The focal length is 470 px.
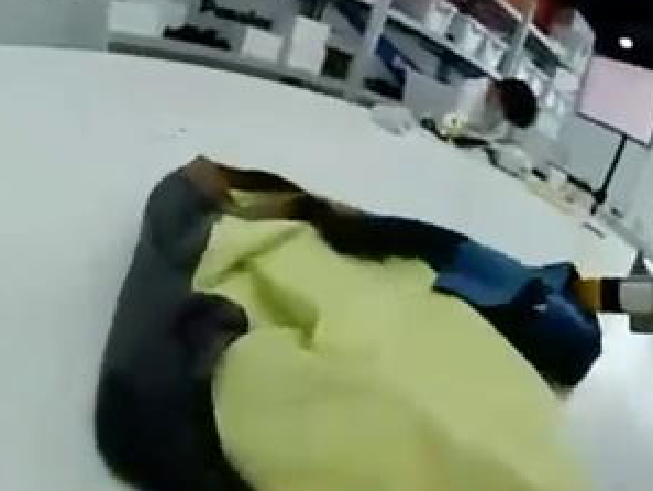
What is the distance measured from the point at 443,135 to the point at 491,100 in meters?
0.830

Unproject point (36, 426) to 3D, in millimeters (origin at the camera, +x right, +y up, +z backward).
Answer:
(-96, -61, -127)

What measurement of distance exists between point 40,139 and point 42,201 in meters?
0.127

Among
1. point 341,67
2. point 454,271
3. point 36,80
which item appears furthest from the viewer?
point 341,67

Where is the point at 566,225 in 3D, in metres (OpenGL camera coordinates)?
(0.600, 0.064, -1.049)

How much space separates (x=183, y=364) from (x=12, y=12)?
1088 millimetres

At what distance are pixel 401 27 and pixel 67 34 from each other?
9.743ft

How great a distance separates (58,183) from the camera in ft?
0.933

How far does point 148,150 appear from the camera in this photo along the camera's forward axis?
39.9cm

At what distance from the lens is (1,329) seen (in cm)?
15.6

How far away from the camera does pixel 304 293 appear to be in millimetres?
242

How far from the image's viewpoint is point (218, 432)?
0.423ft

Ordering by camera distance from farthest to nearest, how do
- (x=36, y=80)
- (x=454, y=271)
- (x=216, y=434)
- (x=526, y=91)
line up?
(x=526, y=91) > (x=36, y=80) > (x=454, y=271) > (x=216, y=434)

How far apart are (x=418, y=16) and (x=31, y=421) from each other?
3.370 metres

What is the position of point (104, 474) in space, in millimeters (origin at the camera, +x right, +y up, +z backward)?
(-69, -74, -124)

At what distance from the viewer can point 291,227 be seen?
0.328m

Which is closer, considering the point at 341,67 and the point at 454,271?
the point at 454,271

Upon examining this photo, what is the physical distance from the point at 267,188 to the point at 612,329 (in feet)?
1.502

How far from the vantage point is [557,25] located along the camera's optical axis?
451.4 cm

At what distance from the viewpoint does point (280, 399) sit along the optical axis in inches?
5.60

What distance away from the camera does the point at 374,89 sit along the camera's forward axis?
3.365 m

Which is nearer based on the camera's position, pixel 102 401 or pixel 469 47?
pixel 102 401

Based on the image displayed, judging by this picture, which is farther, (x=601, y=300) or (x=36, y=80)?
(x=36, y=80)
